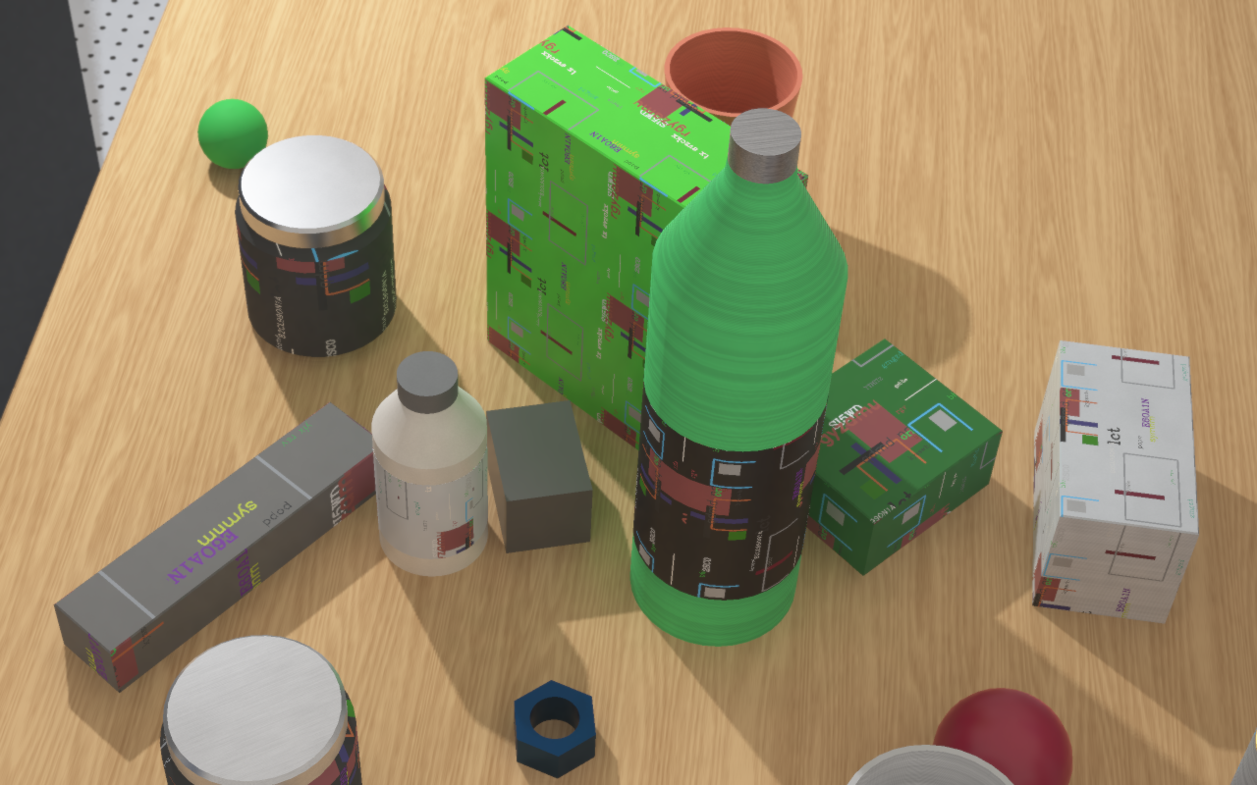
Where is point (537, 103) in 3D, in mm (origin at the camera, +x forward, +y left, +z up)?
(1080, 46, 146)

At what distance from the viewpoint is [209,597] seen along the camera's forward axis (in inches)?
42.68

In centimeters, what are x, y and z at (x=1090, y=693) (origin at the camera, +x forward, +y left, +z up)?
(109.3, -23.6, -15.4)

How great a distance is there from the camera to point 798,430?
991mm

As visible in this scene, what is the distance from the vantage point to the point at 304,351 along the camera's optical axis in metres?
1.214

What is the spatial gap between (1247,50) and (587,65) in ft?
1.850

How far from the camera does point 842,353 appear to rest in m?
1.245

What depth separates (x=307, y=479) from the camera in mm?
1120

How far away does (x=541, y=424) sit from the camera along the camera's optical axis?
114.0cm

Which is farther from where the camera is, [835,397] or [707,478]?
[835,397]

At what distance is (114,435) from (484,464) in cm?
22.9

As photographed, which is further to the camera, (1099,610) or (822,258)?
(1099,610)

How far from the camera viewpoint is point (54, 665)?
107.7cm

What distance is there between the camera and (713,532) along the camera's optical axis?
1033mm

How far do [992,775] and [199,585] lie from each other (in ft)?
1.313

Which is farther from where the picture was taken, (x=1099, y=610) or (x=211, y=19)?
(x=211, y=19)

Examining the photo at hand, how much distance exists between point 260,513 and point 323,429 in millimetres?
64
